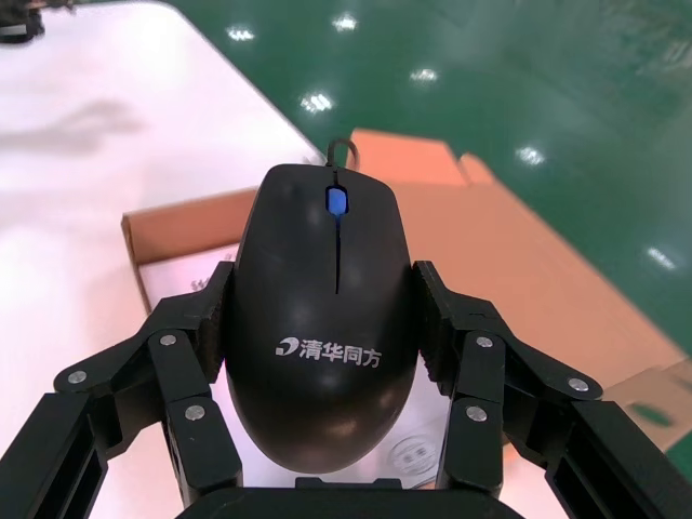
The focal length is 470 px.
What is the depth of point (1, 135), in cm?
44.7
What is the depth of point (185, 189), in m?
0.440
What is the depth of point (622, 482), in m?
0.081
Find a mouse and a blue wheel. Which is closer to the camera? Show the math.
Mouse: at (320, 325), depth ≈ 12.6 cm
Blue wheel: at (334, 201), depth ≈ 14.8 cm
Comparison: 12.6 < 14.8
Answer: mouse
